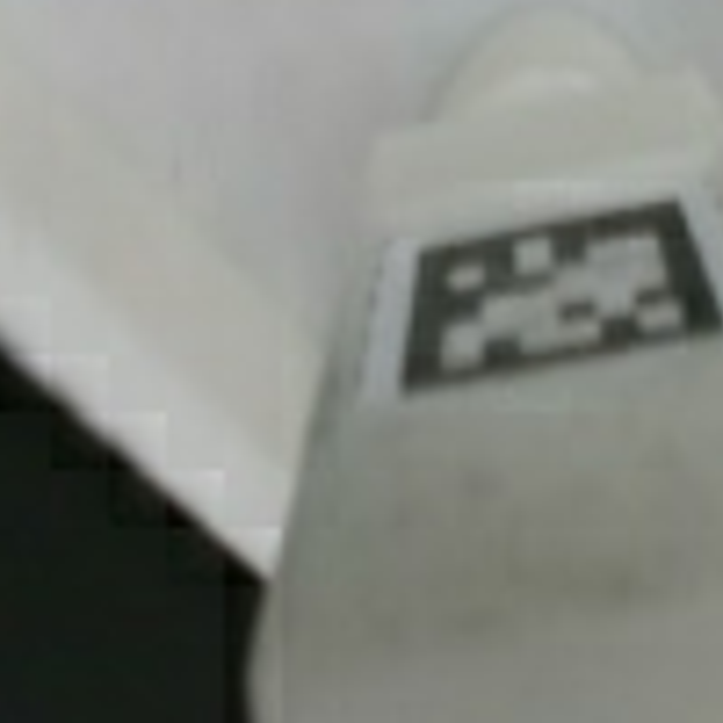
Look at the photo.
### Is distance camera to the spot at pixel <133, 394> smaller than 22cm? Return a boolean.
true

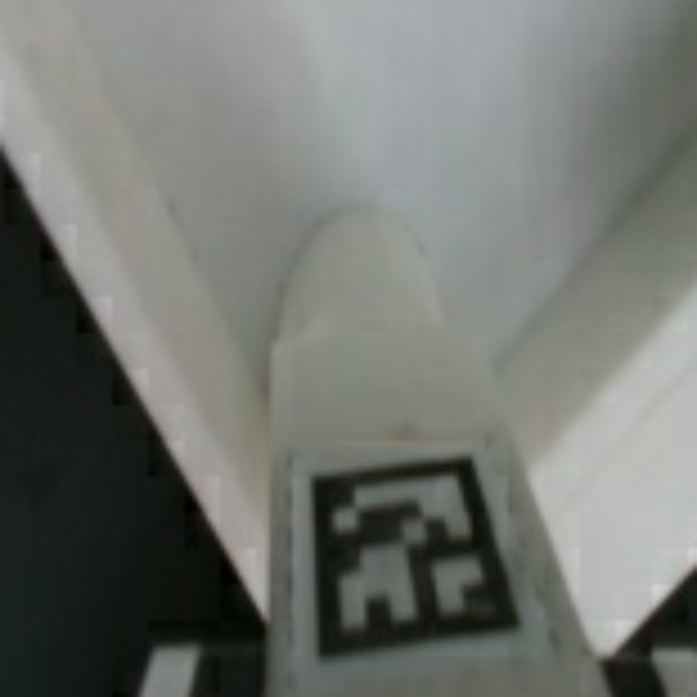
### Is distance camera to the spot at pixel <523, 272> smaller than 20cm? Return a boolean.
true

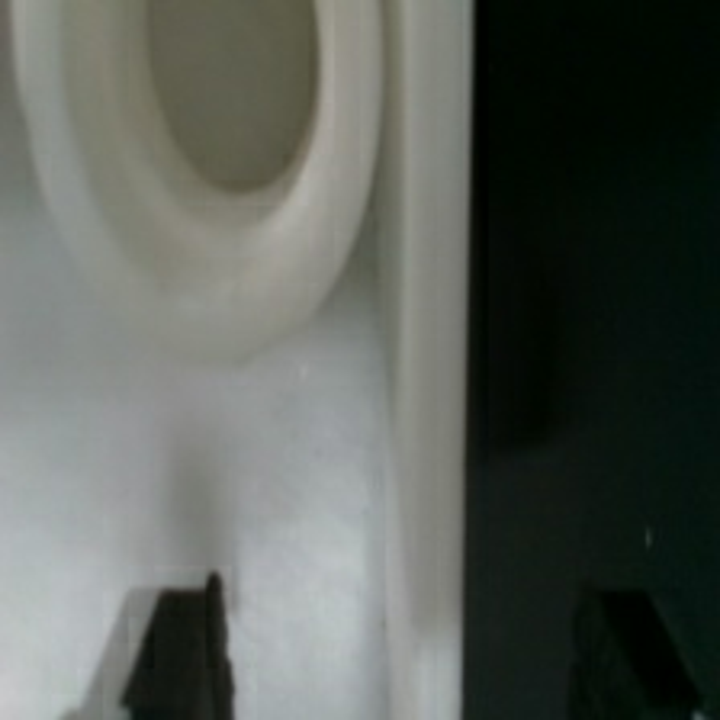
### Is distance camera to the spot at pixel <200, 387> smaller than 17cm? Return a boolean.
true

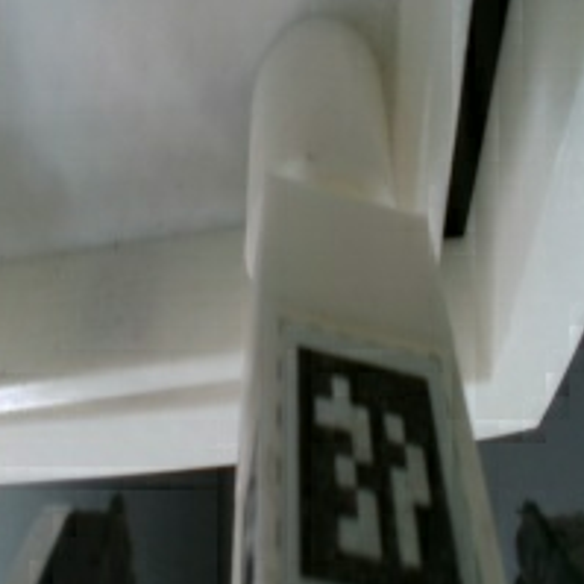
### Is distance camera to the leg at <350, 356> smaller than 20cm? Return a boolean.
true

